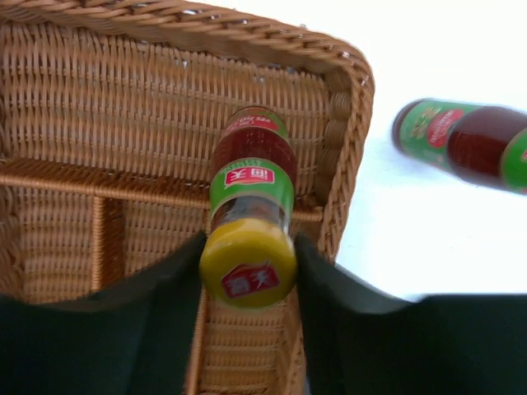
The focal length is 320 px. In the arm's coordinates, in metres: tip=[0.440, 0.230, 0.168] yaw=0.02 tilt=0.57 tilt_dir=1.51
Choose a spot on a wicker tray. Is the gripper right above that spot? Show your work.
Wicker tray: at (114, 113)
Going straight down, the gripper lands at: (250, 238)
Gap right in the image ≈ -0.109 m
Gap up in the image ≈ 0.048 m
Image right, in the arm's axes = (cos(yaw), sin(yaw)) = (cos(0.02), sin(0.02)) = (1.000, 0.020)
Image up, in the arm's axes = (-sin(yaw), cos(yaw)) = (-0.020, 1.000)
Move = gap right × image right + gap up × image up = -0.109 × (1.000, 0.020) + 0.048 × (-0.020, 1.000) = (-0.110, 0.046) m
Target = tip + move = (0.440, 0.230) + (-0.110, 0.046) = (0.330, 0.276) m
Length of the move = √((-0.110)² + 0.046²) = 0.119 m
Lined up (within 0.02 m)? 0.119 ≥ 0.02, so no
